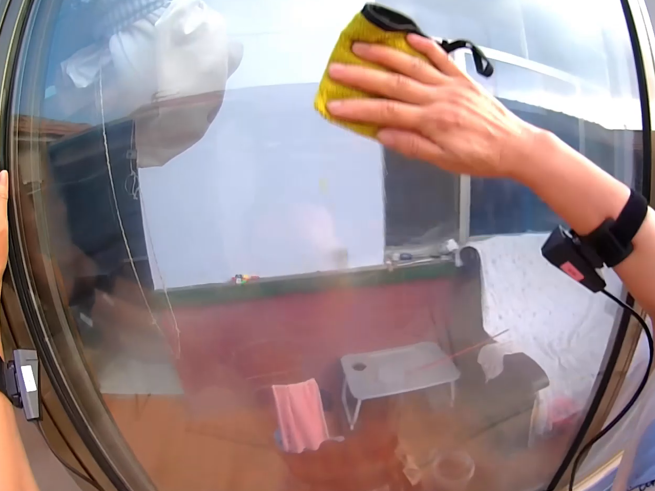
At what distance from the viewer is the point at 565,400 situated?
3.793ft

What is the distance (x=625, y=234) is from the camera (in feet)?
0.537

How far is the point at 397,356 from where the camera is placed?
1552 mm

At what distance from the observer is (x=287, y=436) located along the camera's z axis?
1142 mm

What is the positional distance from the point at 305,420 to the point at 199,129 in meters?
1.140

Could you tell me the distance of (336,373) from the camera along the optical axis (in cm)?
156.9

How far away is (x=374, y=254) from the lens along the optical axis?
1614 millimetres

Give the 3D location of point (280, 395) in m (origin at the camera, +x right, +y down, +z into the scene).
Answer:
(-0.191, 0.575, 1.148)

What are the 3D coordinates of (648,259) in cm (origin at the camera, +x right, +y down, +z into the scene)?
(24.1, 0.5, 15.4)

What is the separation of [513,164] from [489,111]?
0.153 feet

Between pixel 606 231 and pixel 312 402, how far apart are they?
4.024ft

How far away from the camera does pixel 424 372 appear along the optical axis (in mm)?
1531

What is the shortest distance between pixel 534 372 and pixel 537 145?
1.312 meters

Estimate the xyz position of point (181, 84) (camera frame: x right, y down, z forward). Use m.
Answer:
(-0.179, -0.196, 0.328)

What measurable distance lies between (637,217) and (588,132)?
2495mm

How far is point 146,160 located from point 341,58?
382 millimetres

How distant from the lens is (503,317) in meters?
1.523

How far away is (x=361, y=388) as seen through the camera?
1562 millimetres
